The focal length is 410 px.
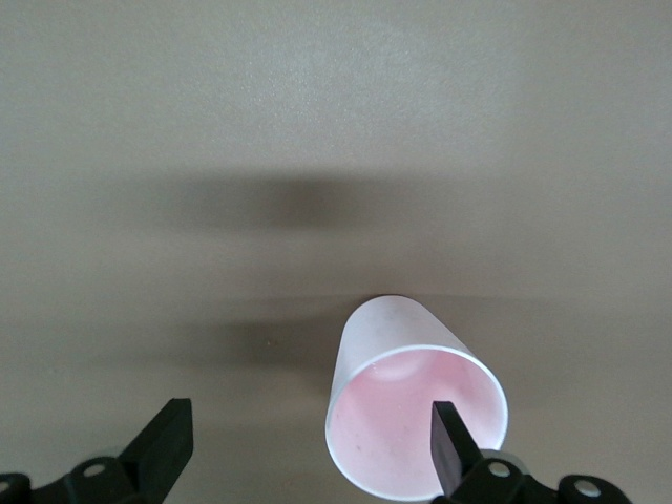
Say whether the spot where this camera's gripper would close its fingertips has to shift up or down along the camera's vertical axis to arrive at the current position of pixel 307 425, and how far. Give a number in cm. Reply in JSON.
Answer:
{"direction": "down", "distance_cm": 4.6}

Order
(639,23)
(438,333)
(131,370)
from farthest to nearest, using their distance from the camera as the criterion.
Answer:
(131,370), (639,23), (438,333)

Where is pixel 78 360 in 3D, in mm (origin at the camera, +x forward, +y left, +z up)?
(240, 156, -62)

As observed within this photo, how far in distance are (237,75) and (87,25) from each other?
0.240 feet

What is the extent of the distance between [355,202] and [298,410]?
0.14m

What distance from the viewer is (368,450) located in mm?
190

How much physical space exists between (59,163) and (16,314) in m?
0.09

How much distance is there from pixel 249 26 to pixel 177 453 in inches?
7.40

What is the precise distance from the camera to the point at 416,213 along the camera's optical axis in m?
0.23

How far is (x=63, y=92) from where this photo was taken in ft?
0.66

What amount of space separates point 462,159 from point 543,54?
6.4cm

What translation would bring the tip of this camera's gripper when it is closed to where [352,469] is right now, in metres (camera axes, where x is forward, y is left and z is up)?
(0.009, -0.016, -0.029)

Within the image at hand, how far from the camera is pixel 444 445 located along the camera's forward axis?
5.11 inches

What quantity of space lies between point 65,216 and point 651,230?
328mm

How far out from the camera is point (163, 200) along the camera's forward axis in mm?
217

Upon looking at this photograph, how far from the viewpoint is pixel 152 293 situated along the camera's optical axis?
0.23m

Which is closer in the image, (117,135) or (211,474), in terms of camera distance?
(117,135)

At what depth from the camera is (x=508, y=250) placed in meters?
0.23

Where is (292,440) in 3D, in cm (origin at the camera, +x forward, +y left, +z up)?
(26.2, 3.0, -11.9)

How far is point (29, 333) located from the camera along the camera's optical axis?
0.769 ft

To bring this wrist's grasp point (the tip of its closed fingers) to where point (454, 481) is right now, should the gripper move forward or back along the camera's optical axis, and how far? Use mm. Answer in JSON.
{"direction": "back", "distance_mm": 46}

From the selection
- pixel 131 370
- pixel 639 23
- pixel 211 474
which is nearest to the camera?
pixel 639 23

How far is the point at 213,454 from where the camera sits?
0.26m

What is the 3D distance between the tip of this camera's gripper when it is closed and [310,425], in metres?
0.11

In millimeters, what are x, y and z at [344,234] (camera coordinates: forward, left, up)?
(226, -3, 12)

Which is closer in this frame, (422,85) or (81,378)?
(422,85)
